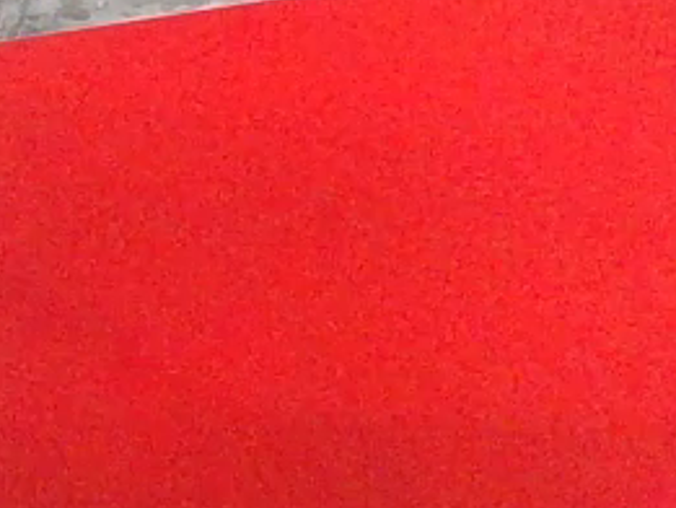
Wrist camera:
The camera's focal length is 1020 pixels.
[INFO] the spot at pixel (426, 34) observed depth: 24.0cm.
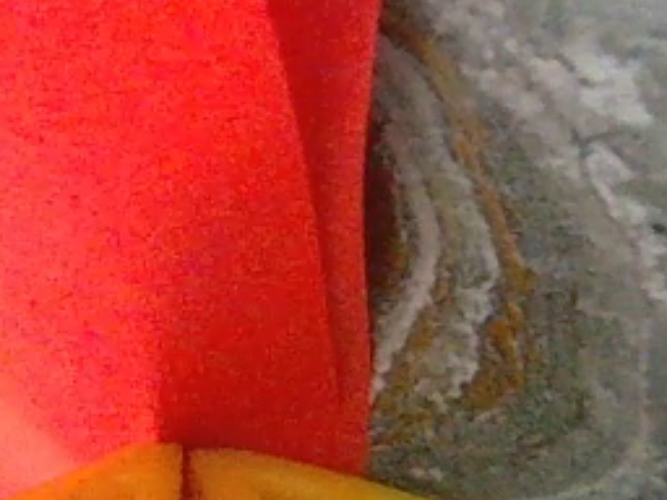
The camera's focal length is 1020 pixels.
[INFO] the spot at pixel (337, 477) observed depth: 8.4cm.
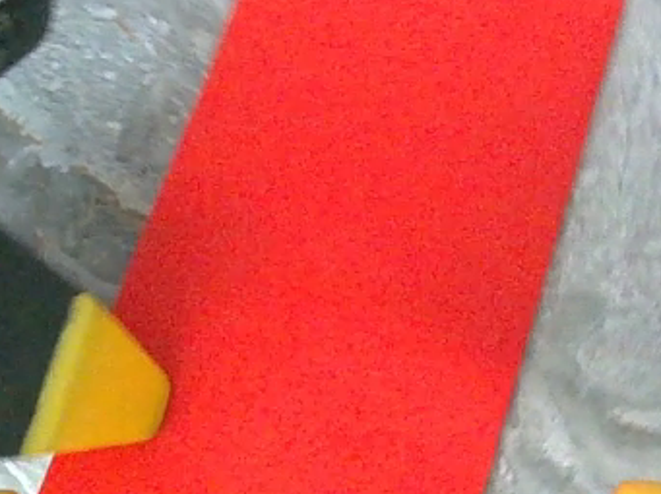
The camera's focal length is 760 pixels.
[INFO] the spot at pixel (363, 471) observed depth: 18.6cm.
